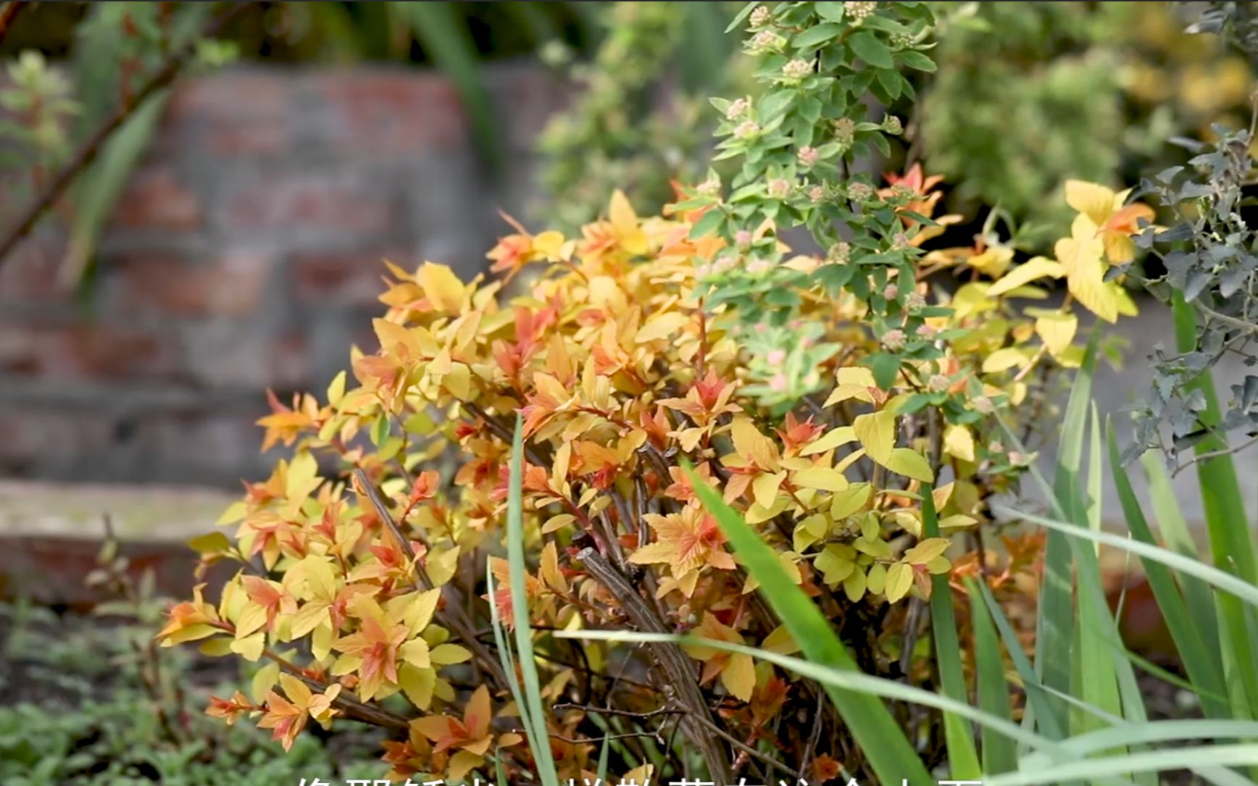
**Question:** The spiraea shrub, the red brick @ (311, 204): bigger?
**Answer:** spiraea shrub

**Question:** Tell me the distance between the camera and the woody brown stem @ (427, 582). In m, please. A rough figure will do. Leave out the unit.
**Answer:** 1.3

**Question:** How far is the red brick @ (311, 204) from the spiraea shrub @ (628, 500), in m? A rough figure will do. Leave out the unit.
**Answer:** 1.3

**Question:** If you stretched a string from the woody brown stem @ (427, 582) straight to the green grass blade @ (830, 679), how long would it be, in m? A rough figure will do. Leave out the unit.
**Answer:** 0.3

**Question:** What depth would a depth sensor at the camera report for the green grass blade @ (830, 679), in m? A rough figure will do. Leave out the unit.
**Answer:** 1.1

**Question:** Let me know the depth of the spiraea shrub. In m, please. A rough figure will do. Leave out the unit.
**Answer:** 1.3

